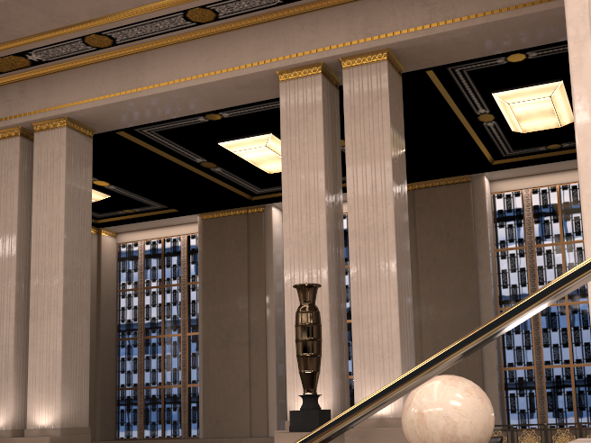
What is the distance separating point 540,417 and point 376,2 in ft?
31.8

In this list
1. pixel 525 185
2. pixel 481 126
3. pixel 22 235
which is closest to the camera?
pixel 22 235

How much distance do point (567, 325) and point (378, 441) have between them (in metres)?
8.12

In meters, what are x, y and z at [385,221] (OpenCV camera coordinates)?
(1.26, 0.00, 11.15)

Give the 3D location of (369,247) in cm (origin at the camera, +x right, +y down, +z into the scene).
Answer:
(105, 36, 1116)

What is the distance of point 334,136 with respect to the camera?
12.3 m

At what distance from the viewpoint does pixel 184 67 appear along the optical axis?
13.0 metres

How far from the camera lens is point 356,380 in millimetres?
10825

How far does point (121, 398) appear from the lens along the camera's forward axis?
69.6ft

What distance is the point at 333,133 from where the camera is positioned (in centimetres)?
1226

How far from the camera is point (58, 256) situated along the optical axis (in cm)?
1353

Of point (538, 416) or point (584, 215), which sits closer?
point (584, 215)

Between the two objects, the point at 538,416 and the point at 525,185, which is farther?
the point at 525,185

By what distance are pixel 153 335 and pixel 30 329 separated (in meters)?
7.85

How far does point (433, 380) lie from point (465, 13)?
8030 millimetres

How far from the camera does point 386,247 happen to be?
11.1 metres

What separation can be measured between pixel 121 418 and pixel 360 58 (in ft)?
43.4

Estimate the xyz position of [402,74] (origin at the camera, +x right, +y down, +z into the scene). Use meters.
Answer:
(1.66, -2.28, 12.52)

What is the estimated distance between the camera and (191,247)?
2126 cm

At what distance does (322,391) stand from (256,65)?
5.04 m

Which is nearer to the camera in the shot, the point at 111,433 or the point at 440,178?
the point at 440,178

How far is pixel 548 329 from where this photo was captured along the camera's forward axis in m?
16.9

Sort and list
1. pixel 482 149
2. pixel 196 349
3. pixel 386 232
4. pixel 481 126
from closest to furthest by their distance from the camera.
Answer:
pixel 386 232 < pixel 481 126 < pixel 482 149 < pixel 196 349
